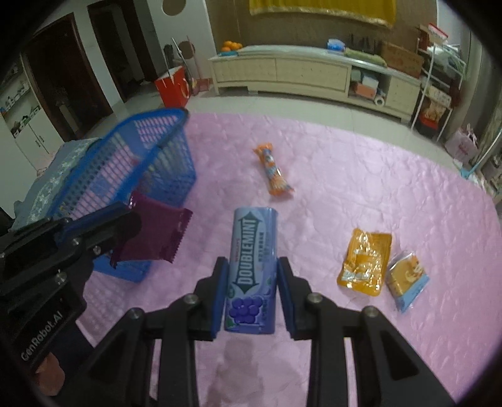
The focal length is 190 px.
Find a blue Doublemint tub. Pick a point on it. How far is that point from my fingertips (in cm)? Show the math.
Where the fingertips would meet: pixel (253, 265), depth ≈ 12.9 cm
Blue Doublemint tub: pixel (253, 269), depth ≈ 10.2 cm
Forward = object depth - fingertip depth = 10.2 - 12.9 = -2.7 cm
Right of the fingertips ≈ 0.0 cm
Down from the fingertips ≈ -0.6 cm
Distance = √(forward² + right² + down²) = √((-2.7)² + 0.0² + (-0.6)²) = 2.8 cm
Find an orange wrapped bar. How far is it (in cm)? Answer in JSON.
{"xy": [273, 171], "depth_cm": 27.8}
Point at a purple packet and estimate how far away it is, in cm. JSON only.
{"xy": [154, 235], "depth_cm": 13.4}
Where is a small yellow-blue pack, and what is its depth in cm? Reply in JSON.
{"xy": [406, 282], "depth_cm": 16.9}
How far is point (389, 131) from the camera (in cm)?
99.1
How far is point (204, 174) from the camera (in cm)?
32.6
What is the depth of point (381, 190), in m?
0.268
